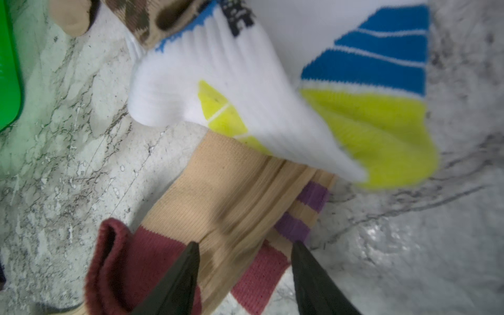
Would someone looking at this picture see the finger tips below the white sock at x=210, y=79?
Yes.
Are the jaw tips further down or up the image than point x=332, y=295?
The jaw tips are further up in the image.
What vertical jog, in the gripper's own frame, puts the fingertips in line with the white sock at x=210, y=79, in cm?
Move 8.1 centimetres up.
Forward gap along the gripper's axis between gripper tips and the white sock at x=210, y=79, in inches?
About 0.5 inches, forward only.
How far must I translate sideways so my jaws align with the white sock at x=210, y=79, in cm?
Estimate: 1.5 centimetres to the left.
